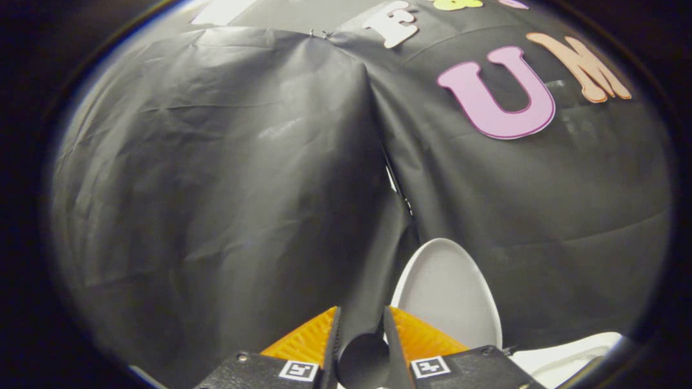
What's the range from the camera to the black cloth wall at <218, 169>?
16.0 inches
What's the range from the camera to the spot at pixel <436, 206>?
20.6 inches
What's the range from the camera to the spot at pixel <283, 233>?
16.2 inches
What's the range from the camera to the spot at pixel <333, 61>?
28.8 inches
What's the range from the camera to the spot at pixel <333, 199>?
19.4 inches
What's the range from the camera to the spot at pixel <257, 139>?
19.3 inches
